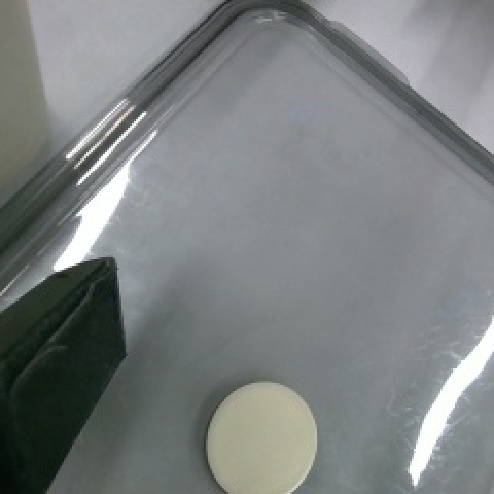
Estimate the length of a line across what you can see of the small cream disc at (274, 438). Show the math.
Physical size ≈ 3.4 cm
Edge pixels: (208, 438), (315, 438)
Size in pixels = 315 - 208 = 107 px
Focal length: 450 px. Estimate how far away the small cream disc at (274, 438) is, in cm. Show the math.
Distance = focal length · physical size / size in pixels = 450 · 3.4 / 107 = 14.3 cm
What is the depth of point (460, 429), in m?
0.16
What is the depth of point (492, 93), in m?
0.21
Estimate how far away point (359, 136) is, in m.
0.18
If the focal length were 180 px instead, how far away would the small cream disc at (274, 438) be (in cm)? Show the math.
Distance = focal length · physical size / size in pixels = 180 · 3.4 / 107 = 5.7 cm
